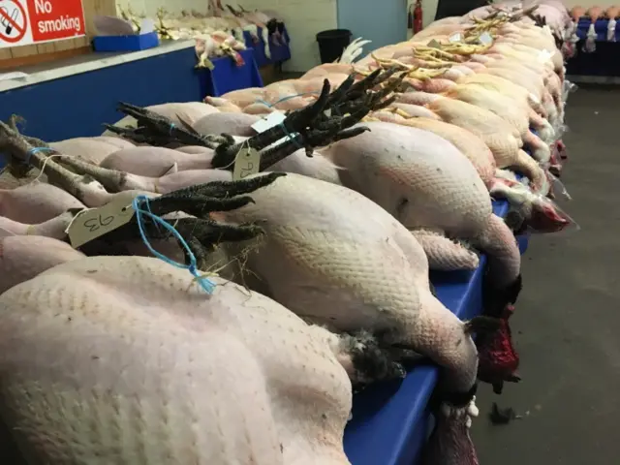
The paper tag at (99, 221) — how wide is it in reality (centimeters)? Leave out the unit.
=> 4.0
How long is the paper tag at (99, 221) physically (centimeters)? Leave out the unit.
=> 9.8
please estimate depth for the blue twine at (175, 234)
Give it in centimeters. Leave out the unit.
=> 129.3
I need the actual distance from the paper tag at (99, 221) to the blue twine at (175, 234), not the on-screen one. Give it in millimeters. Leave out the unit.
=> 162
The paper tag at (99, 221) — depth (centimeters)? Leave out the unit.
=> 139.7
